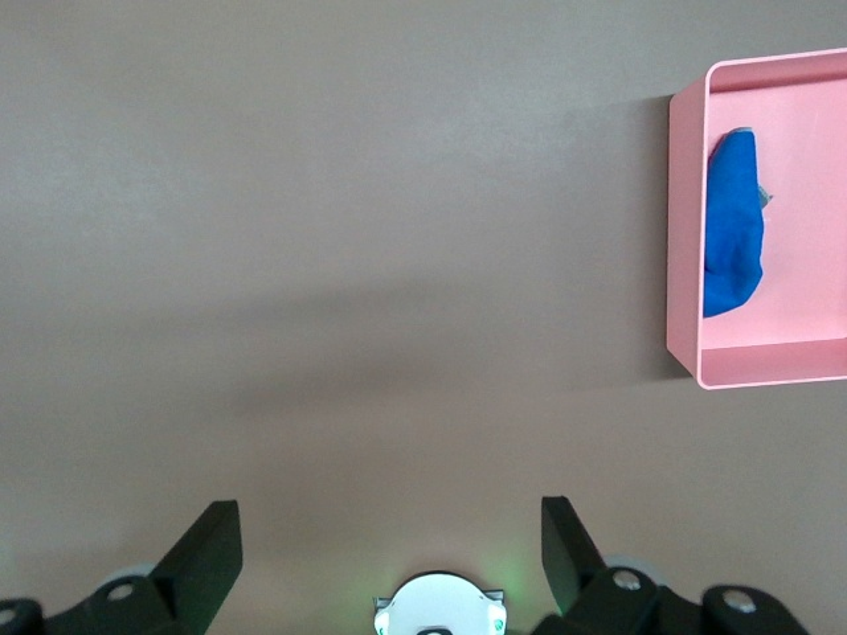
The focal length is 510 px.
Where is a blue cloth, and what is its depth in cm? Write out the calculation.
Position in the image: (733, 199)
Edges: (732, 308), (737, 129)
Size in pixels = √((737 - 732)² + (308 - 129)²) = 179 px
Physical size ≈ 19.7 cm
Depth = focal length × physical size / size in pixels = 510 × 19.7 / 179 = 56.1 cm
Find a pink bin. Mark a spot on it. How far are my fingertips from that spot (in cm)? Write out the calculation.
Where the fingertips would meet: pixel (392, 505), depth ≈ 16.4 cm
Pink bin: pixel (784, 338), depth ≈ 62.2 cm
Ahead = object depth - fingertip depth = 62.2 - 16.4 = 45.8 cm
Right of the fingertips ≈ 44.9 cm
Down from the fingertips ≈ -3.7 cm
Total distance = √(ahead² + right² + down²) = √(45.8² + 44.9² + (-3.7)²) = 64.2 cm
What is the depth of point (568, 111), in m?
0.573
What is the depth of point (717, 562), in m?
0.701
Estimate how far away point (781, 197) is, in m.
0.585
